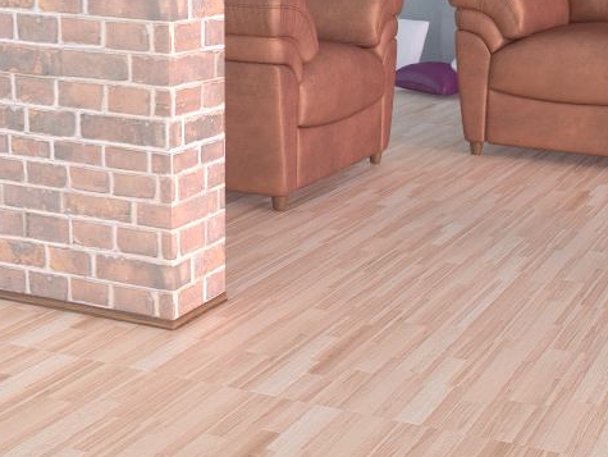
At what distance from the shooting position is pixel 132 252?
7.52 feet

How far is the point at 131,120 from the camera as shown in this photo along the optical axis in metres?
2.22

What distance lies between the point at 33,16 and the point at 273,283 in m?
0.77

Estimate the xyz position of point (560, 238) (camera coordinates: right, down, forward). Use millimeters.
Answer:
(674, 28, 2945)

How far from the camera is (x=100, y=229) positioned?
2.31 m

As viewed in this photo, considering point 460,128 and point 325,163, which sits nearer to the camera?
point 325,163

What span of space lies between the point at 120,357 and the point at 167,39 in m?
0.59

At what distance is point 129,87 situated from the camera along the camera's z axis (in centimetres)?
220

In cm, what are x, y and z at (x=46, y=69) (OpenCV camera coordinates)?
(-50, -31, 228)

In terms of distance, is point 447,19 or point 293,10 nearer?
point 293,10

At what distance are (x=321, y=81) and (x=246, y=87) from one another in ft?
0.85

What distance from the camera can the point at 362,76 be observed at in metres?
3.45

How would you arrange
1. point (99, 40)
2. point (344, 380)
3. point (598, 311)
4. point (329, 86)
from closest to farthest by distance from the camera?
1. point (344, 380)
2. point (99, 40)
3. point (598, 311)
4. point (329, 86)

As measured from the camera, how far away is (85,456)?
5.82 ft

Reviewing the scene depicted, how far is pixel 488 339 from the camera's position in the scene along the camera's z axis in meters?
2.24

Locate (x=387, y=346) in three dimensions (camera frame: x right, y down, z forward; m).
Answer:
(0.16, 0.23, 2.21)

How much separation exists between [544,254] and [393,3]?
119 centimetres

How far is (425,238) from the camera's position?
2932 mm

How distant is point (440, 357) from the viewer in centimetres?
215

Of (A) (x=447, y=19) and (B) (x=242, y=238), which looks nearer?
(B) (x=242, y=238)

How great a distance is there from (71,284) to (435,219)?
112 cm

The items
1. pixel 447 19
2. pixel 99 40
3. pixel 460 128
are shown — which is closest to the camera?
pixel 99 40

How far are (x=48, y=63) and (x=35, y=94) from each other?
0.07 metres
